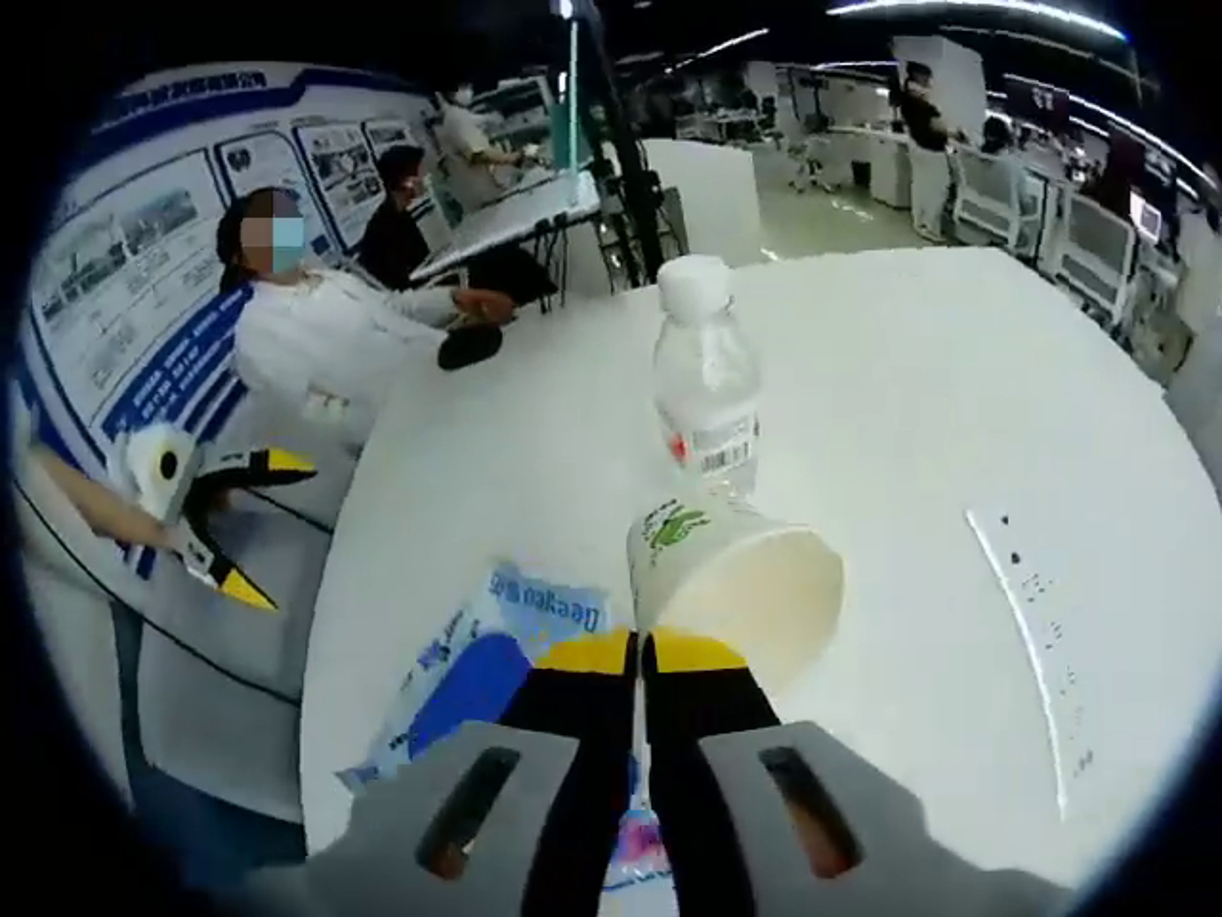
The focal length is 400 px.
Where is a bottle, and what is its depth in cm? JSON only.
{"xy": [707, 367], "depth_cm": 18.6}
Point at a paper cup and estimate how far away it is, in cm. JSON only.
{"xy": [732, 574], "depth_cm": 10.9}
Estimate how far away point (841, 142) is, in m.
2.99
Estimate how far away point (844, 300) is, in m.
0.44
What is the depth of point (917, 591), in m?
0.21
